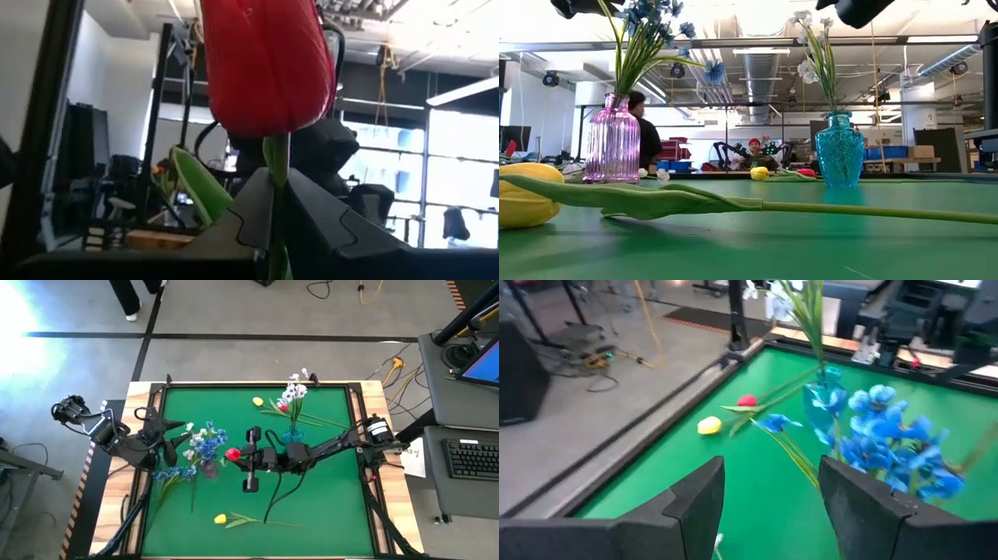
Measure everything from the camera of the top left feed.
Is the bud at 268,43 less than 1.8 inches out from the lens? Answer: No.
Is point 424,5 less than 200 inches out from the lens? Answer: Yes.
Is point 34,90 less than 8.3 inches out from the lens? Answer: No.
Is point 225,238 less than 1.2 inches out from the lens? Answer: No.
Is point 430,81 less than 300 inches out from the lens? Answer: Yes.
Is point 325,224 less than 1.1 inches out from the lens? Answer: No.
